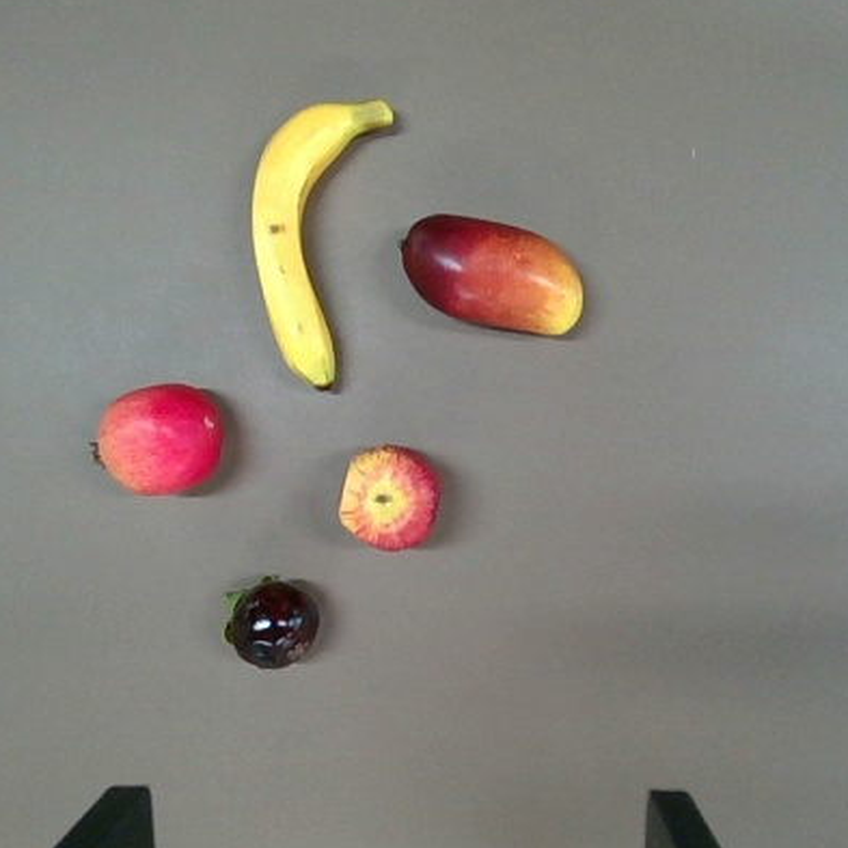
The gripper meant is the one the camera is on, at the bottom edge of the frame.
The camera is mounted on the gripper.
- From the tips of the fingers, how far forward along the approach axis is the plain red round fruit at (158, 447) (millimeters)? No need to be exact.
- Roughly 375 mm.
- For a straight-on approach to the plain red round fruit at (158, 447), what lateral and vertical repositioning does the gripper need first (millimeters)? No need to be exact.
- Just 177 mm left and 73 mm up.
